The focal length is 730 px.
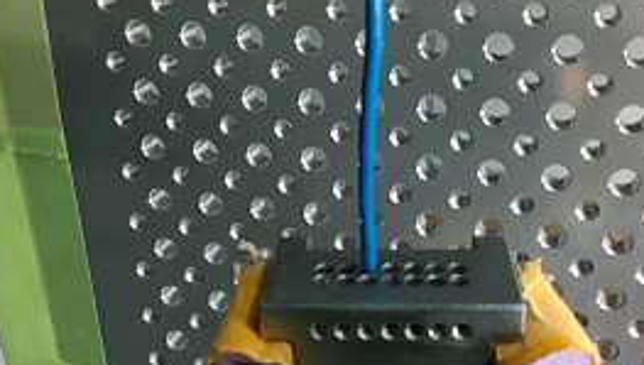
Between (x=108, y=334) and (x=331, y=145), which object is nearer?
(x=331, y=145)

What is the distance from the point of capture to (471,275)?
0.115m

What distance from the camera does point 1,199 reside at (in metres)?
0.297

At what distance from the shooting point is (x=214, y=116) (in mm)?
255

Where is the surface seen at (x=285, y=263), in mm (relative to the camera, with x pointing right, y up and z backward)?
(-6, -13, -121)

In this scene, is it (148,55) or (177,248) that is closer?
(148,55)

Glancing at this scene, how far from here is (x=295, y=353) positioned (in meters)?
0.115

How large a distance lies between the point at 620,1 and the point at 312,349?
0.145m

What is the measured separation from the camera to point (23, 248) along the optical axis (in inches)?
11.93

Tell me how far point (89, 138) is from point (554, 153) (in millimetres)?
164

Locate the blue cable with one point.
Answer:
(370, 67)

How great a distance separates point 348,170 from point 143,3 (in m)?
0.087

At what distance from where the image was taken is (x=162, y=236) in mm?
280

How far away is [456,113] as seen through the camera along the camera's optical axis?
0.750ft

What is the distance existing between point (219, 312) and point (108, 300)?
0.047 metres

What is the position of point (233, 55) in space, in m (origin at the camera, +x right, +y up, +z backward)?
(-0.029, 0.042, -0.245)

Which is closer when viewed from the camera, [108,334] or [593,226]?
[593,226]

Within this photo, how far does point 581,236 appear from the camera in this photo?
230mm
